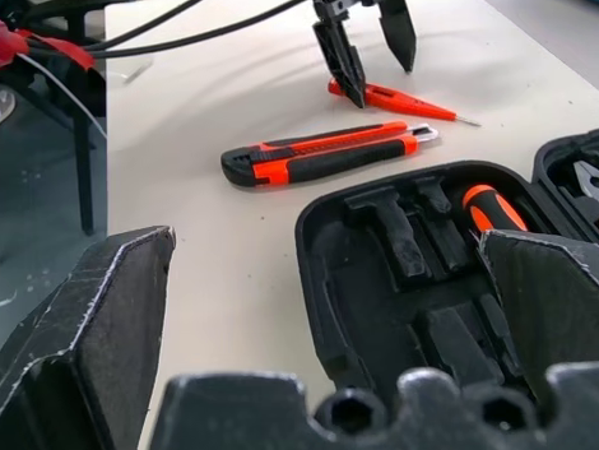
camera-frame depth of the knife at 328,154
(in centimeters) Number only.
35.0
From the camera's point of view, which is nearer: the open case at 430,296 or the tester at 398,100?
open case
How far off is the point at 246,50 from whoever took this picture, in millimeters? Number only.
489
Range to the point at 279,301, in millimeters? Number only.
287
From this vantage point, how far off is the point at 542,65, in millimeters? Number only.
426
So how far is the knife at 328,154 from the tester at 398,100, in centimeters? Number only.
8.7
